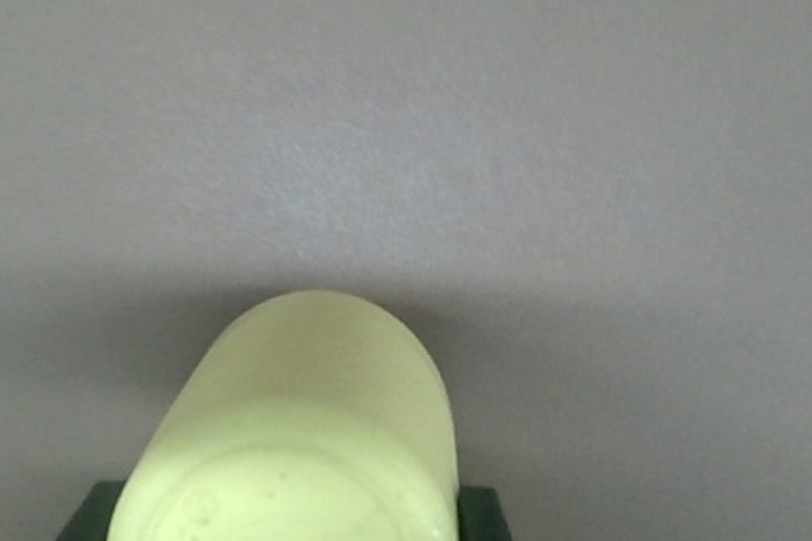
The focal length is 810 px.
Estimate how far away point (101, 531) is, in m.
0.14
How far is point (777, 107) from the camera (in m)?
0.22
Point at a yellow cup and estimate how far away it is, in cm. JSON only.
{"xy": [280, 537], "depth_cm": 13.0}
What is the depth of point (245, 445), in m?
0.13
